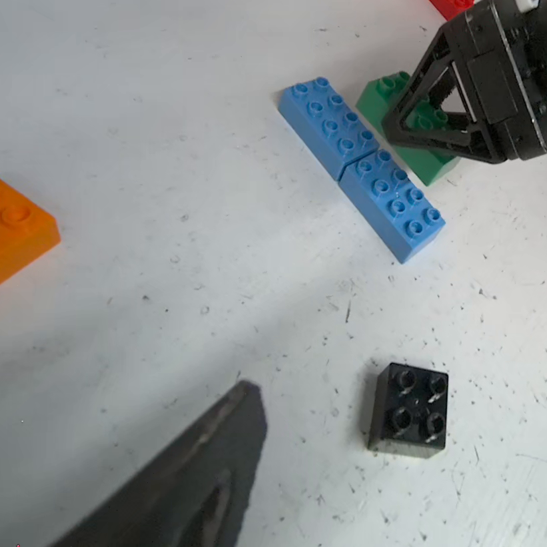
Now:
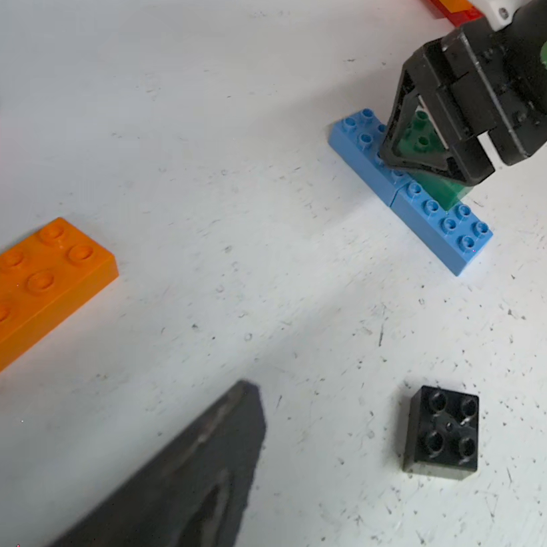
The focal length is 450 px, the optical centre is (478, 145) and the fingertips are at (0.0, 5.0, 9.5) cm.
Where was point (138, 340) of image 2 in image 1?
[81, 310]
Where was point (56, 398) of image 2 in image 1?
out of view
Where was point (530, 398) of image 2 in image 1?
[499, 377]
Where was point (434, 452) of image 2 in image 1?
[401, 430]
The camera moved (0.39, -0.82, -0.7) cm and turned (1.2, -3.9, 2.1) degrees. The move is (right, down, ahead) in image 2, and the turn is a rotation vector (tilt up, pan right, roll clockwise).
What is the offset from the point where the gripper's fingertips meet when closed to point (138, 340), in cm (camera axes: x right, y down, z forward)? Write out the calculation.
Match in image 1: (81, 310)
Lens distortion: small, but non-square pixels can throw off triangulation
Estimated depth ≈ 20.6 cm
Right of the camera ≈ -15.6 cm
Down from the camera ≈ 8.4 cm
From the fingertips = (right, down, depth) − fingertips = (-15.6, 8.4, 20.6) − (0.0, 5.0, 9.5) = (-15.6, 3.4, 11.1) cm
If I closed now, would that point be between the fingertips? no
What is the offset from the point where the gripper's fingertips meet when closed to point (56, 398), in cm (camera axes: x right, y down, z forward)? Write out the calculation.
Match in image 1: out of view, so can't triangulate
Estimated depth ≈ 18.3 cm
Right of the camera ≈ -17.3 cm
Down from the camera ≈ 9.7 cm
From the fingertips = (right, down, depth) − fingertips = (-17.3, 9.7, 18.3) − (0.0, 5.0, 9.5) = (-17.3, 4.7, 8.8) cm
If I closed now, would that point be between the fingertips? no
